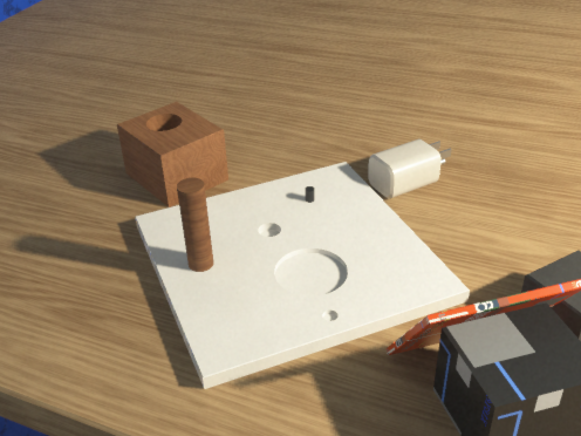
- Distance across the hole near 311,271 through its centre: 4.6 centimeters
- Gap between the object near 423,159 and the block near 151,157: 10.8 centimeters
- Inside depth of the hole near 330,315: 0.3 centimeters
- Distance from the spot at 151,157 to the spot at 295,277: 14.7 centimeters
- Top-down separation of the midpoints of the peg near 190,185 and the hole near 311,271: 7.1 centimeters
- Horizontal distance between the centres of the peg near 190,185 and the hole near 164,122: 13.3 centimeters
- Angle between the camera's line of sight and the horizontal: 36 degrees
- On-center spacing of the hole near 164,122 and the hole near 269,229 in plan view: 12.4 centimeters
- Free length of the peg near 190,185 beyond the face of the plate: 6.1 centimeters
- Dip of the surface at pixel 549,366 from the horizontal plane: 0 degrees
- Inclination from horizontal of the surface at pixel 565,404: 90 degrees
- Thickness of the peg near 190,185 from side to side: 1.7 centimeters
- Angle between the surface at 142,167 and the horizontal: 90 degrees
